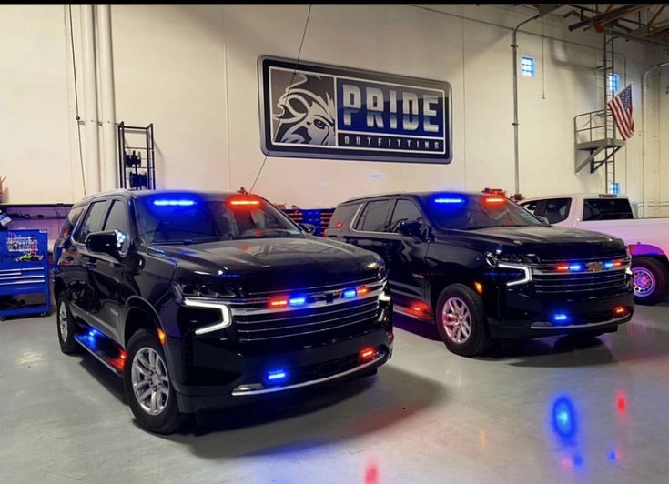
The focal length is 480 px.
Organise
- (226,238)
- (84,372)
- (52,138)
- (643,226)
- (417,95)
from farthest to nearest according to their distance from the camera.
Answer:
(417,95) → (52,138) → (643,226) → (84,372) → (226,238)

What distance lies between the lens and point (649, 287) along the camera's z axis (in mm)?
7301

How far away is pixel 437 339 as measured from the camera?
18.0 feet

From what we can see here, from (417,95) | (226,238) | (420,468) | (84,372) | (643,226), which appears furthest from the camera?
(417,95)

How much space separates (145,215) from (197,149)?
6.22 m

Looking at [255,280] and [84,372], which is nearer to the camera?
[255,280]

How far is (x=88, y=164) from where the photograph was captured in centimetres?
844

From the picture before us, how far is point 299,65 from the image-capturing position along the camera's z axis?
10.5 meters

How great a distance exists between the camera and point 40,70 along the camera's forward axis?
8258 millimetres

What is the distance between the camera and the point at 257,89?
1010 centimetres

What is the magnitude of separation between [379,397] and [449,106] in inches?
409

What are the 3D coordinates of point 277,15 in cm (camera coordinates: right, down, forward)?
(-124, -489, 1030)

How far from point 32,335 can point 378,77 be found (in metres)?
8.91

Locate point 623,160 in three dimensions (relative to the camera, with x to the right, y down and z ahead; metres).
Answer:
(9.78, -2.75, 16.16)

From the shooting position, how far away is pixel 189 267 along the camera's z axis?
2855 mm

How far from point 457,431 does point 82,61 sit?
8777 millimetres

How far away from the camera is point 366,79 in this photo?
37.2 feet

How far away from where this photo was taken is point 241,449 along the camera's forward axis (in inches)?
115

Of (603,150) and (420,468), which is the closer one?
(420,468)

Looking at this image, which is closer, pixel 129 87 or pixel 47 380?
pixel 47 380

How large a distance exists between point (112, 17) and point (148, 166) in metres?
2.78

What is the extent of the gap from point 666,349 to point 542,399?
88.3 inches

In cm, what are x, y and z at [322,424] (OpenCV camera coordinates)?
(-8, 124, 326)
